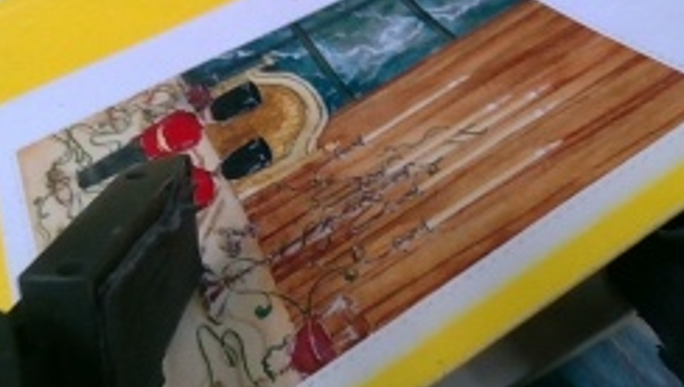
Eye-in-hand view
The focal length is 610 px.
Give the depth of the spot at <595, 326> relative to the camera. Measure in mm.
roughly 105 millimetres
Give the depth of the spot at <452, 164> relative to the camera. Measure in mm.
roughly 99 millimetres
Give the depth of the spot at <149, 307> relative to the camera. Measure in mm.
roughly 78 millimetres
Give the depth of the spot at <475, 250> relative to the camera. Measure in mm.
roughly 88 millimetres
